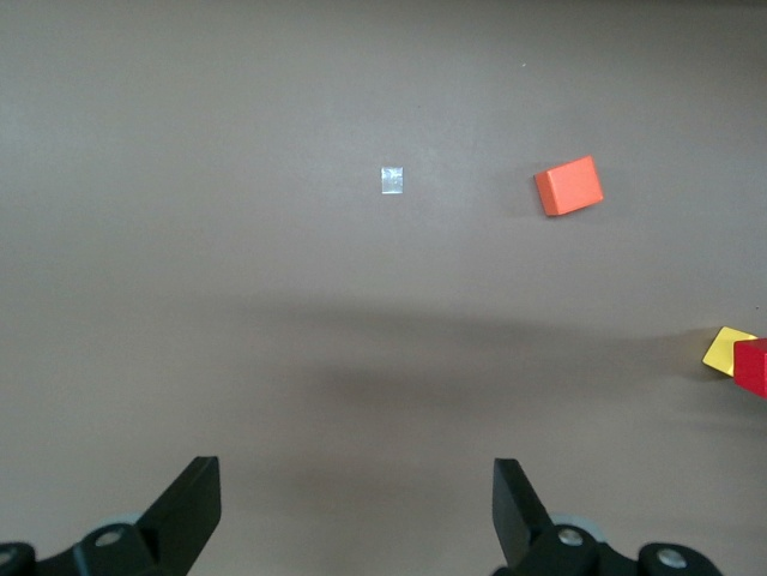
**How much is the width of the orange-red cube at <568, 186>? In cm, please. Just the number.**
5.9

